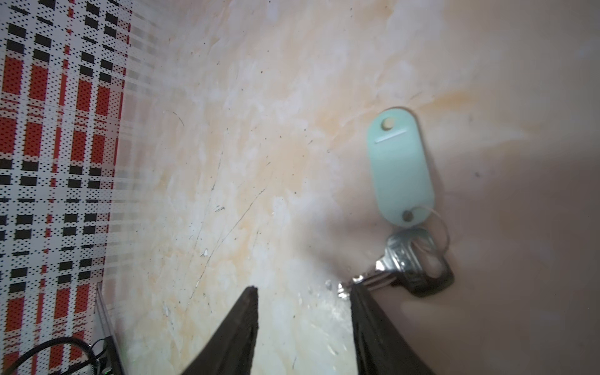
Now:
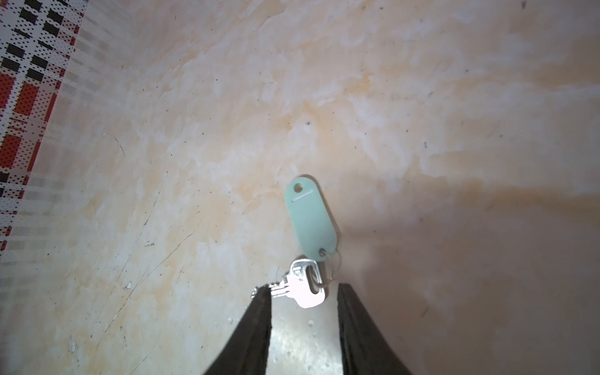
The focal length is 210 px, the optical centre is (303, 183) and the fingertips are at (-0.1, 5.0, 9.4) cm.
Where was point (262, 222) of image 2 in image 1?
[359, 157]
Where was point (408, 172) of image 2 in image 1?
out of view
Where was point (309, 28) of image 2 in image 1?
out of view
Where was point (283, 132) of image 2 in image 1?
[378, 24]
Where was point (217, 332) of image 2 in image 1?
[312, 300]
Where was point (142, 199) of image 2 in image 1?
[206, 164]
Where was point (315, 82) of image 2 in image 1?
out of view
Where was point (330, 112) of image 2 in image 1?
out of view
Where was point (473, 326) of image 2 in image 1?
out of view
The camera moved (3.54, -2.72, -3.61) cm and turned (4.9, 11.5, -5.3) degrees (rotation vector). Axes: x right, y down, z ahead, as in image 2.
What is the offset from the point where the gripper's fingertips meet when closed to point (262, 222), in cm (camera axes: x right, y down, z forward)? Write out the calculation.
In image 1: (359, 157)
Lens distortion: small
Without the rotation = (359, 157) rotated by (-4.9, -11.5, 5.3) degrees = (317, 179)
Parallax in x = 317 - 262 = 55 px
Pixels from centre = 317 - 303 = 14 px
Depth = (focal length * move right - pixels from centre * move ahead) / parallax = (210 * 3.54 - 14 * (-3.61)) / 55 = (743.4 - (-50.54)) / 55 = 793.94 / 55 = 14.4 cm
Right of the camera ~ -2.8 cm
Down from the camera ~ 2.5 cm
From the fingertips = (right, down, depth) - fingertips = (-2.8, 2.5, 14.4) - (-0.1, 5.0, 9.4) = (-2.7, -2.5, 5.0) cm
Between the fingers? no
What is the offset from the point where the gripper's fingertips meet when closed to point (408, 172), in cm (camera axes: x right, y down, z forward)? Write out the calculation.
In image 1: out of view, so can't triangulate
Estimated depth ~ 10.9 cm
Right of the camera = (x - centre x) * depth / focal length = (408 - 303) * 10.9 / 210 = 5.5 cm
Down from the camera = (y - centre y) * depth / focal length = (172 - 183) * 10.9 / 210 = -0.6 cm
From the fingertips = (right, down, depth) - fingertips = (5.5, -0.6, 10.9) - (-0.1, 5.0, 9.4) = (5.6, -5.6, 1.5) cm
Between the fingers? no
